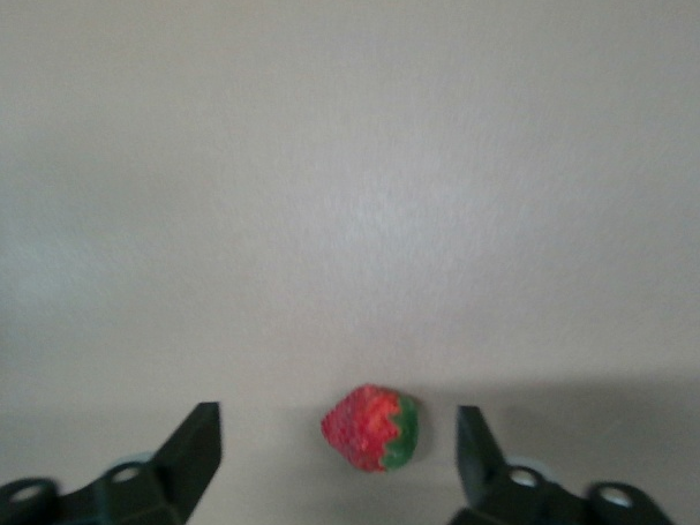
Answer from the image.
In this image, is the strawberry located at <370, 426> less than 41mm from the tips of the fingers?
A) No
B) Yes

B) Yes

